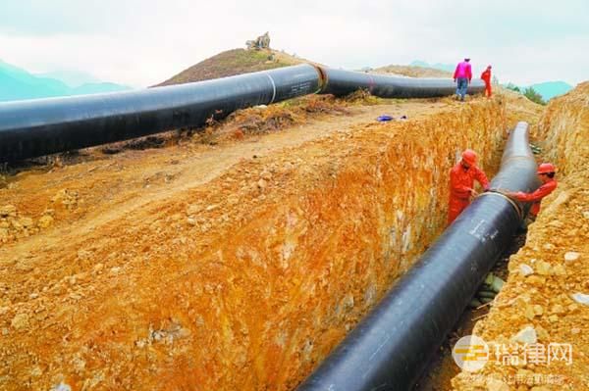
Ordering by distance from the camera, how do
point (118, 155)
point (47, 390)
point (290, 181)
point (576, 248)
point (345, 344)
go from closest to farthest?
1. point (47, 390)
2. point (576, 248)
3. point (345, 344)
4. point (290, 181)
5. point (118, 155)

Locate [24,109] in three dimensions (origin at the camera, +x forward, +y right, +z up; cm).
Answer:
(495, -339, 108)

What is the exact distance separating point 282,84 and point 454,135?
3.94 metres

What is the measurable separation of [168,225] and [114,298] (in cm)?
96

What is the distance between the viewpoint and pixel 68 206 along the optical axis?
468 cm

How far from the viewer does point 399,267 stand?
6.57 meters

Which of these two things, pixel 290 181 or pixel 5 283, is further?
pixel 290 181

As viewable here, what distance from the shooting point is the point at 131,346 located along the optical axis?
3346 mm

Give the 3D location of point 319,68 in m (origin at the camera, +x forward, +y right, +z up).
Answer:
(9.38, 0.59, 3.03)

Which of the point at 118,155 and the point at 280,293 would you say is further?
the point at 118,155

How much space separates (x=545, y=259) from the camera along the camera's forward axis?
138 inches

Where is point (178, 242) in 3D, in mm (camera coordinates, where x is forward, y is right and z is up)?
(3996, -1175, -476)

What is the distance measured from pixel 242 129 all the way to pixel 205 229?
11.8ft

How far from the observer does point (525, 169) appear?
26.5ft

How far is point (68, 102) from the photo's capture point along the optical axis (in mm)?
5320

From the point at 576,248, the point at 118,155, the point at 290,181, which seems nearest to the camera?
the point at 576,248

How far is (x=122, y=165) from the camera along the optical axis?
587 cm

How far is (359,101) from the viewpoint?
10.6 meters

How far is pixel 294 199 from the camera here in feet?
15.9

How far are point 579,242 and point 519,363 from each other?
1.58 m

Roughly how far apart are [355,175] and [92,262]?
355cm

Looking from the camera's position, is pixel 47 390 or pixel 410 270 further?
pixel 410 270

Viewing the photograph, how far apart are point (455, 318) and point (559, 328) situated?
2214 millimetres
